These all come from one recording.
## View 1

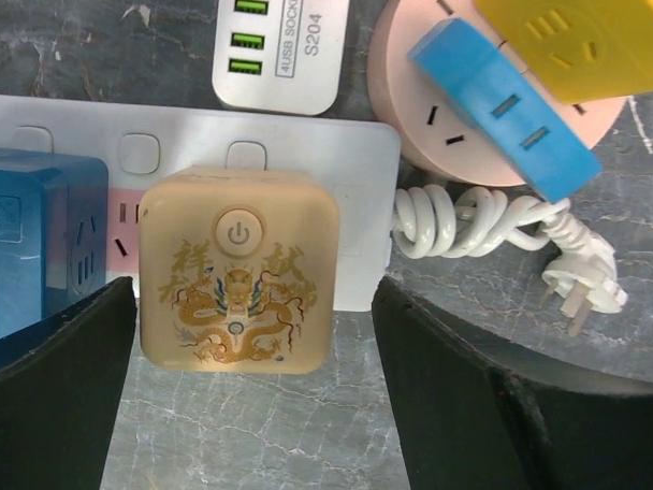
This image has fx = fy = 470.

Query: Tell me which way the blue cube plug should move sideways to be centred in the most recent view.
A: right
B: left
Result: B: left
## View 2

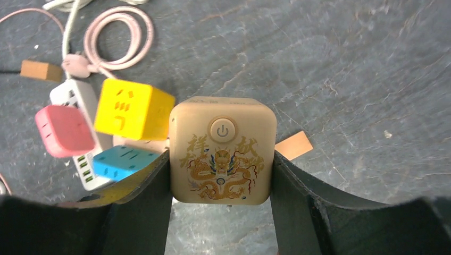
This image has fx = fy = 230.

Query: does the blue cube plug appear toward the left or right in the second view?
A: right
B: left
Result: B: left
